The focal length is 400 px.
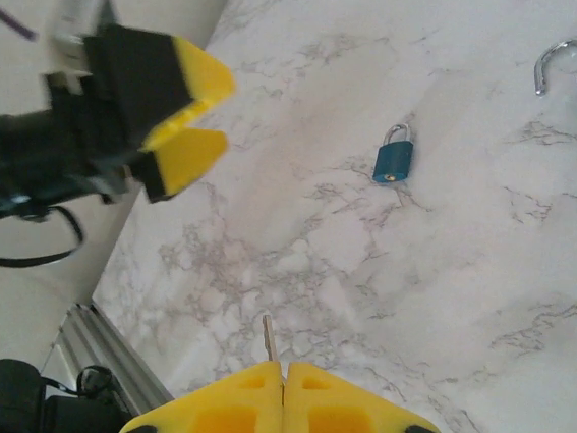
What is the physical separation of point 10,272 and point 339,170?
55.5cm

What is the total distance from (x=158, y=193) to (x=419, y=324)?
20.5 cm

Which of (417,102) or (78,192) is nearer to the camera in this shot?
(78,192)

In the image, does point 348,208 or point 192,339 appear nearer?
point 348,208

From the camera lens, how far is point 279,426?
0.063m

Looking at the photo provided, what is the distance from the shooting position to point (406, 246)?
0.809 feet

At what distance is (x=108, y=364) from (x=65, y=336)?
197mm

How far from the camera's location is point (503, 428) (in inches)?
6.85

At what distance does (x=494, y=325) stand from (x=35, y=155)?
0.256m

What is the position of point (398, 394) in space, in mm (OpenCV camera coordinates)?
(59, 96, 213)

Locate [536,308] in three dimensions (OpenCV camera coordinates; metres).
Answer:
(0.114, 0.042, 0.184)

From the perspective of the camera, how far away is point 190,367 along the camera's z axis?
1.161 ft

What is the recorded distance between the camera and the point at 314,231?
12.17 inches

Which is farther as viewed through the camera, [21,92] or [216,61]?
[21,92]

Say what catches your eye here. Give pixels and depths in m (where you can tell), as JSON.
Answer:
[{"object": "small blue padlock", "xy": [395, 159], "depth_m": 0.266}, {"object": "thin metal key", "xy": [269, 340]}]

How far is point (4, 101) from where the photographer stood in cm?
56.8

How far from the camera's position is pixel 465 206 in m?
0.230

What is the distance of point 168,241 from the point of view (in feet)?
1.597
